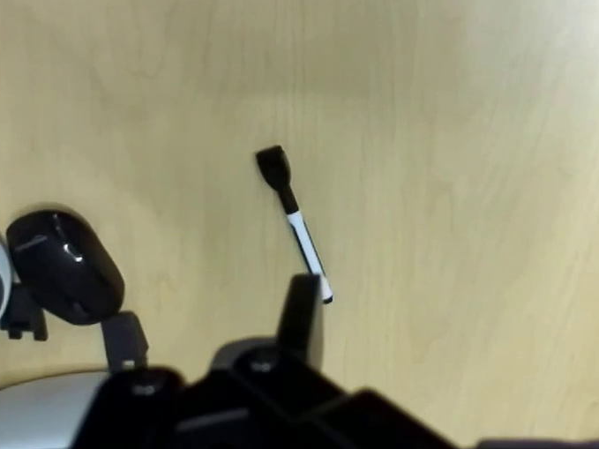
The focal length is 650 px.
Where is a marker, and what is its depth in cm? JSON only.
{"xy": [272, 159], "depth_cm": 43.9}
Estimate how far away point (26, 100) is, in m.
0.44
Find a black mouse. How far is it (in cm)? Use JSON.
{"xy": [68, 271], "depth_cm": 45.1}
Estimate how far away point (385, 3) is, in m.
0.40
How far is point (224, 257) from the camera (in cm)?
47.7
